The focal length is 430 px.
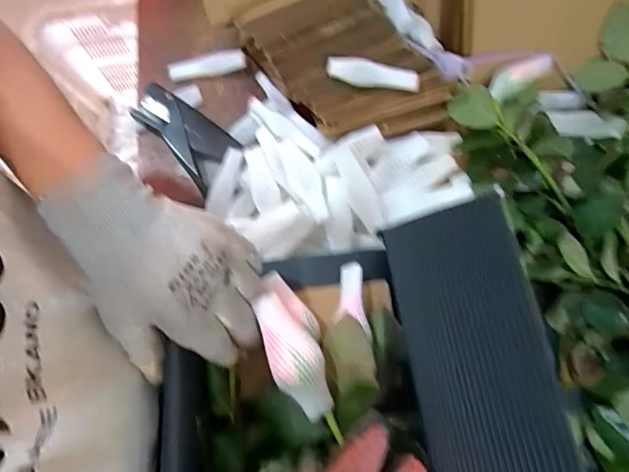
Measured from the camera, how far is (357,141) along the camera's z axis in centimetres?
41.7

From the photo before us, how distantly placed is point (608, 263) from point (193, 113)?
441 mm

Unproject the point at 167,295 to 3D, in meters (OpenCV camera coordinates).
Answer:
(-0.085, 0.034, 0.245)

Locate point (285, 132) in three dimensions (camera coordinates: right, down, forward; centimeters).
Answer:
(-3.0, -10.9, 44.1)

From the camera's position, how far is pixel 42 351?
0.218 meters

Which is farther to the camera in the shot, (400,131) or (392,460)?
(400,131)

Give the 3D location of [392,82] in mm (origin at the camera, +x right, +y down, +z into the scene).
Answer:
(80, -159, 439)

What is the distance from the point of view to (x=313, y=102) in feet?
1.460

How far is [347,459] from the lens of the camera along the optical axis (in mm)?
224

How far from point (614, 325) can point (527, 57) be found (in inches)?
10.85

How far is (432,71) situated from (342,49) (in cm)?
9.9

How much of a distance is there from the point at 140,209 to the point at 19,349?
0.094 m

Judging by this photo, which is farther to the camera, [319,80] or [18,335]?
[319,80]

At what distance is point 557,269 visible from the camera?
14.99 inches

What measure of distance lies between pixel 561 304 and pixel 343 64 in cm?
31.5

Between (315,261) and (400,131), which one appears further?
(400,131)

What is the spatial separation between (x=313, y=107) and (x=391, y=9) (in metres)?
0.148

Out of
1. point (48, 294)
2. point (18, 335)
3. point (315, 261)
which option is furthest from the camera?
point (315, 261)

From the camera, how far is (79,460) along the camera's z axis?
0.742 feet

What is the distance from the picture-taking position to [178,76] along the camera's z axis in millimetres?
522

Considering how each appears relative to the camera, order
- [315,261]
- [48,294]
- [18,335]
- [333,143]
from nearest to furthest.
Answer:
[18,335], [48,294], [315,261], [333,143]

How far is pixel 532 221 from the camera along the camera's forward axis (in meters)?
0.408

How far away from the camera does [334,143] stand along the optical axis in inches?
16.91
